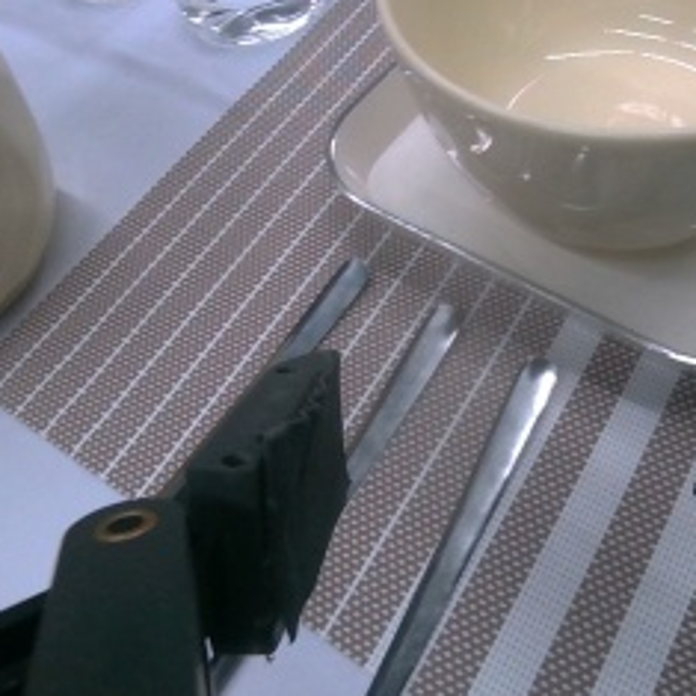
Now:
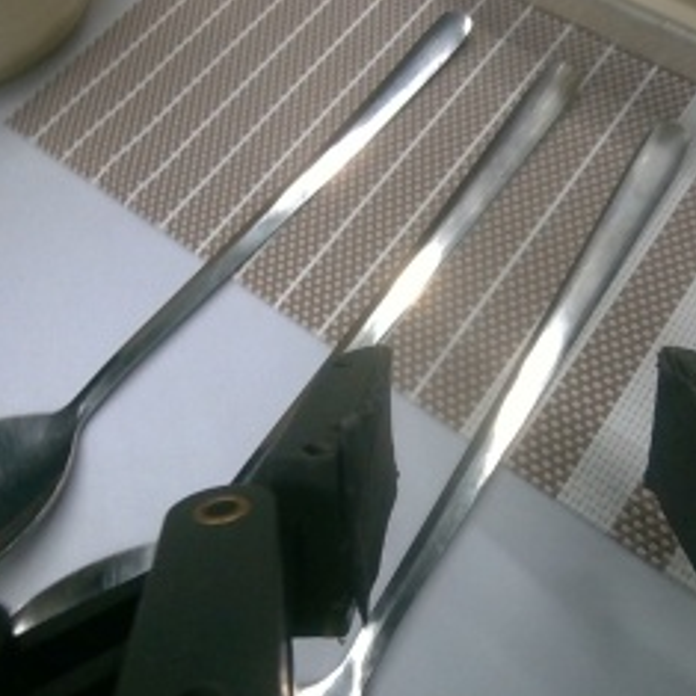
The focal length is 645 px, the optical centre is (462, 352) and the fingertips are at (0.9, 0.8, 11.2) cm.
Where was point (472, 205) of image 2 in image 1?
[374, 441]
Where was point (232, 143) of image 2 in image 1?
[165, 391]
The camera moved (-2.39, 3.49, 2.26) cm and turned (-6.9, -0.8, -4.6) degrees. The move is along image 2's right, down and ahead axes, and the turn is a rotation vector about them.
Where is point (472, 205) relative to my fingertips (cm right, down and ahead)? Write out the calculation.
Same point in image 1: (374, 441)
Lens distortion: small
Without the rotation = (374, 441) rotated by (6.9, 0.8, 4.6) degrees = (380, 356)
Disparity in y = 356 - 205 = 151 px
Pixels from centre = 356 - 352 = 4 px
Depth = (focal length * move down - pixels from centre * move ahead) / disparity = (645 * 3.49 - 4 * 2.26) / 151 = (2251.05 - 9.04) / 151 = 2242.01 / 151 = 14.8 cm
Right of the camera = (x - centre x) * depth / focal length = (472 - 462) * 14.8 / 645 = 0.2 cm
Down from the camera = (y - centre y) * depth / focal length = (205 - 352) * 14.8 / 645 = -3.4 cm
Offset = (right, down, depth) - fingertips = (0.2, -3.4, 14.8) - (0.9, 0.8, 11.2) = (-0.7, -4.2, 3.6) cm
Would closing now pinch that exact spot? no
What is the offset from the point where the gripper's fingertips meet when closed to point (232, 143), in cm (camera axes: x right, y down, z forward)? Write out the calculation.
Same point in image 1: (165, 391)
Lens distortion: small
Without the rotation = (165, 391) rotated by (6.9, 0.8, 4.6) degrees = (176, 290)
Disparity in y = 290 - 143 = 147 px
Pixels from centre = 290 - 352 = -62 px
Depth = (focal length * move down - pixels from centre * move ahead) / disparity = (645 * 3.49 - (-62) * 2.26) / 147 = (2251.05 - (-140.12)) / 147 = 2391.17 / 147 = 16.3 cm
Right of the camera = (x - centre x) * depth / focal length = (232 - 462) * 16.3 / 645 = -5.8 cm
Down from the camera = (y - centre y) * depth / focal length = (143 - 352) * 16.3 / 645 = -5.3 cm
Offset = (right, down, depth) - fingertips = (-5.8, -5.3, 16.3) - (0.9, 0.8, 11.2) = (-6.7, -6.1, 5.1) cm
Would closing now pinch that exact spot? no
